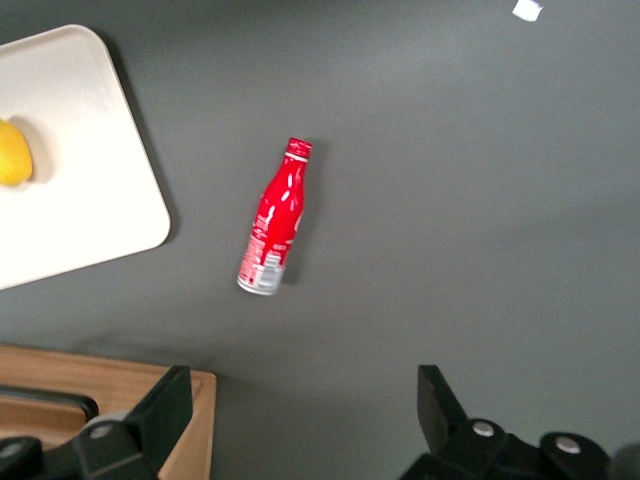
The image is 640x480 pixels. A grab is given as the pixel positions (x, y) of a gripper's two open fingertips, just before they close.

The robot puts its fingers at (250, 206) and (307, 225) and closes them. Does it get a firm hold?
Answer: Yes

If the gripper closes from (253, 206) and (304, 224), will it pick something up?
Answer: Yes

